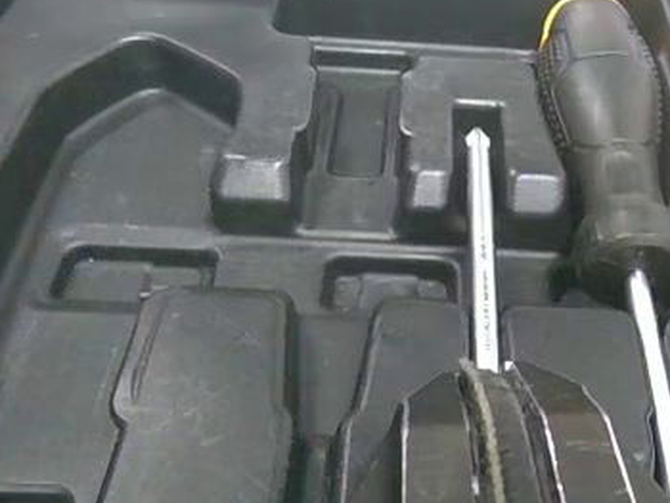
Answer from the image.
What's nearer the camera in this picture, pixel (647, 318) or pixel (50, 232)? pixel (647, 318)
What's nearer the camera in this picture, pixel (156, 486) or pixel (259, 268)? pixel (156, 486)
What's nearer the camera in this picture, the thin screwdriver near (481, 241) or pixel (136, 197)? the thin screwdriver near (481, 241)
